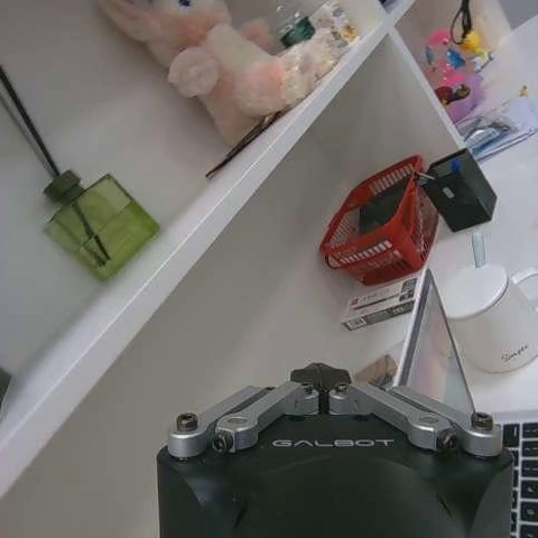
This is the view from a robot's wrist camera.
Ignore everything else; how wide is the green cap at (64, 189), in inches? Approximately 1.5 inches.
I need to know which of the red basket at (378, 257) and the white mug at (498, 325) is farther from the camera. The red basket is deeper.
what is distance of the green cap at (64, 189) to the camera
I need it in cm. I'd say 47.8 centimeters.
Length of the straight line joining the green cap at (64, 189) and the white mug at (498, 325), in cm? Looks like 48.0 centimeters.
